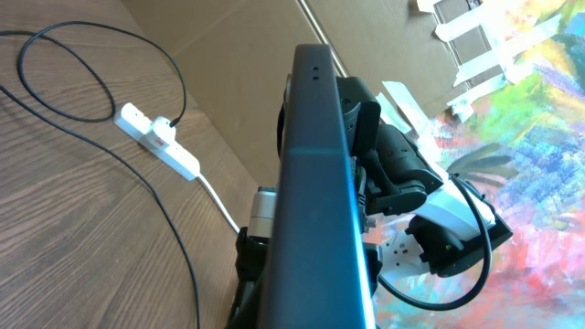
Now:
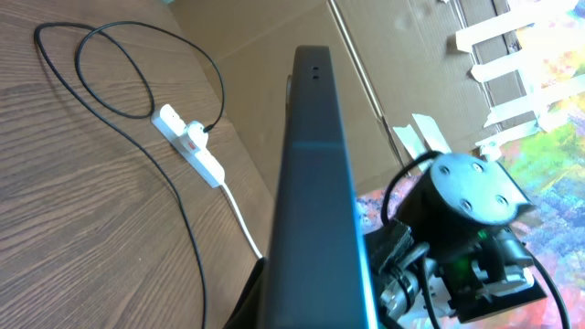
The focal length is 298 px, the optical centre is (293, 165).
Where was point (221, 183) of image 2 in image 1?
[197, 175]
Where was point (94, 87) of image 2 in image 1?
[44, 95]
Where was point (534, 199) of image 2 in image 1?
[508, 151]
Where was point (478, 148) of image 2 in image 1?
[450, 108]
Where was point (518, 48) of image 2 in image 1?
[479, 3]
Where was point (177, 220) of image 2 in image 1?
[154, 217]
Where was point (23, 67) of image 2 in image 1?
out of view
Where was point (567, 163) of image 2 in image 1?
[536, 112]
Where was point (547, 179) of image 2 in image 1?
[519, 130]
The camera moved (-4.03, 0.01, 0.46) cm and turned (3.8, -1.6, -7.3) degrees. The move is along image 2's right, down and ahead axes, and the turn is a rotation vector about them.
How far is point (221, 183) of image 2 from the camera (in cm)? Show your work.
Same point in image 1: (197, 175)
Lens distortion: small
Without the rotation = (197, 175) rotated by (-3.8, 1.6, 7.3) degrees = (204, 183)
Shift in x = 204 − 221 = -17 px
Pixels from centre = 204 − 293 = -89 px
Depth = (focal length × move right − pixels from centre × move ahead) ÷ shift = (298 × (-4.03) − (-89) × 0.46) ÷ (-17) = (-1200.94 − (-40.94)) ÷ (-17) = -1160 ÷ (-17) = 68.2 cm
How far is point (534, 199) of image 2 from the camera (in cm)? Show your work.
Same point in image 1: (508, 151)
Lens distortion: small
Without the rotation = (508, 151) rotated by (-3.8, 1.6, 7.3) degrees = (520, 199)
Shift in x = 520 − 534 = -14 px
Pixels from centre = 520 − 293 = 227 px
Depth = (focal length × move right − pixels from centre × move ahead) ÷ shift = (298 × (-4.03) − 227 × 0.46) ÷ (-14) = (-1200.94 − 104.42) ÷ (-14) = -1305.36 ÷ (-14) = 93.2 cm
